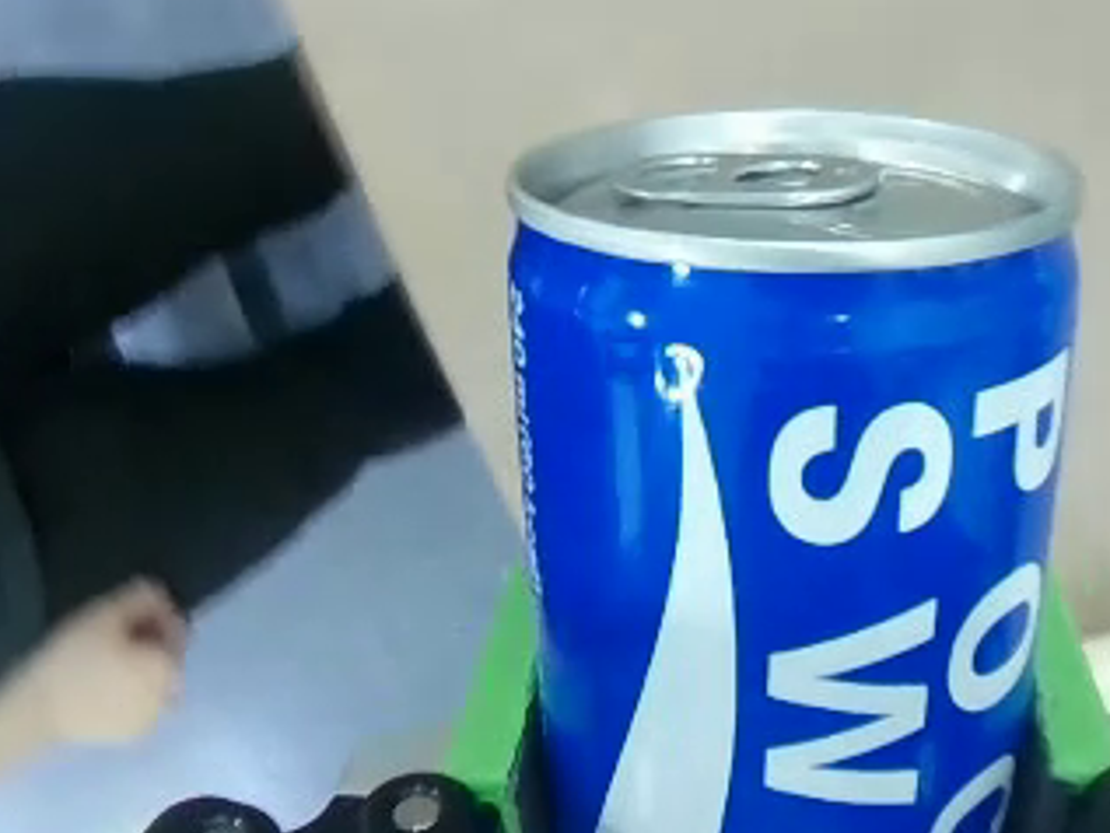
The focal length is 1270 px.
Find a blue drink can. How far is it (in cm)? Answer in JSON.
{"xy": [796, 320], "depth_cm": 9.1}
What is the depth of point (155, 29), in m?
1.523
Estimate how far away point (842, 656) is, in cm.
9.9
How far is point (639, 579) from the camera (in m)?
0.100
